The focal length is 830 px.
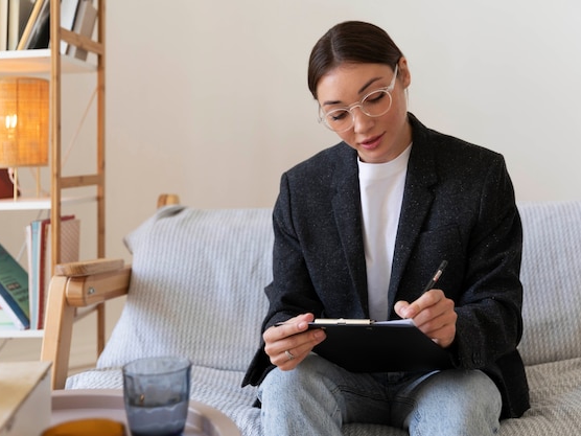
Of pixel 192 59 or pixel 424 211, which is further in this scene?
pixel 192 59

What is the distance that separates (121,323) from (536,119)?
1.31 metres

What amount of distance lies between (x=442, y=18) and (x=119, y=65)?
1.07 meters

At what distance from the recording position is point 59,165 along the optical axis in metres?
2.08

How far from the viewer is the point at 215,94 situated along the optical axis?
266cm

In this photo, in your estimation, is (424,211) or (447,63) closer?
(424,211)

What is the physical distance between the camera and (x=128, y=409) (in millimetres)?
950

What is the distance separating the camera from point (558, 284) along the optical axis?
184 cm

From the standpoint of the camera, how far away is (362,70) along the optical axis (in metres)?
1.41

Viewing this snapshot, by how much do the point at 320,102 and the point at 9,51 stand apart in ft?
3.29

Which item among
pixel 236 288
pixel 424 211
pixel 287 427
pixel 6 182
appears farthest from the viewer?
pixel 6 182

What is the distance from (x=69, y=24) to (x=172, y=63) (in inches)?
22.3

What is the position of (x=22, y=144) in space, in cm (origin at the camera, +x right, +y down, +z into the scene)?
(-68, -19, 210)

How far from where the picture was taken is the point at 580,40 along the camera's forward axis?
2.37m

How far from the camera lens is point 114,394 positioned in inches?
46.6

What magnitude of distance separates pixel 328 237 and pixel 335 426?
373 mm

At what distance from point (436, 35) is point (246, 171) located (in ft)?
2.38

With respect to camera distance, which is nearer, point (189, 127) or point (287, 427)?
point (287, 427)

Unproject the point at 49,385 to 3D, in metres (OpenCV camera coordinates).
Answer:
(-0.30, 0.21, 1.03)

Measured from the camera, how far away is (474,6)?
2.41 meters

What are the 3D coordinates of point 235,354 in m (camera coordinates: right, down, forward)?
(-0.12, 0.31, 1.86)

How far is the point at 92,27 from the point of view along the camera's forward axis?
2298 millimetres

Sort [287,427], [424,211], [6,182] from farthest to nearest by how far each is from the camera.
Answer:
[6,182] > [424,211] > [287,427]
